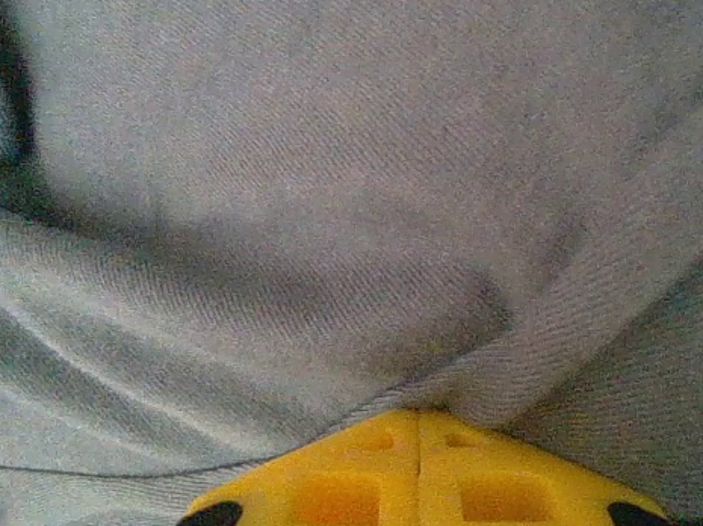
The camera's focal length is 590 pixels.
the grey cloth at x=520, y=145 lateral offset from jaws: 0.5 in to the right
